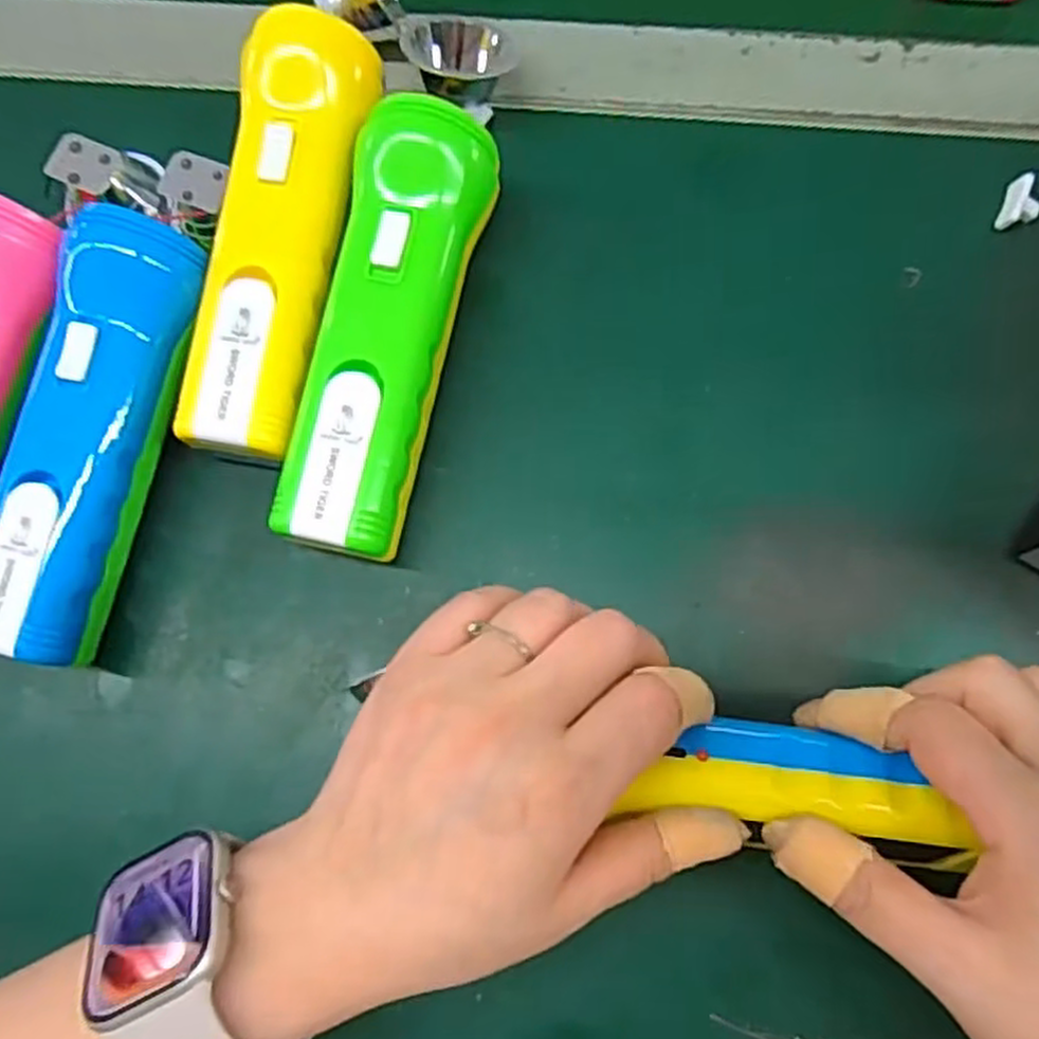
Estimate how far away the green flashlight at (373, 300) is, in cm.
28.6
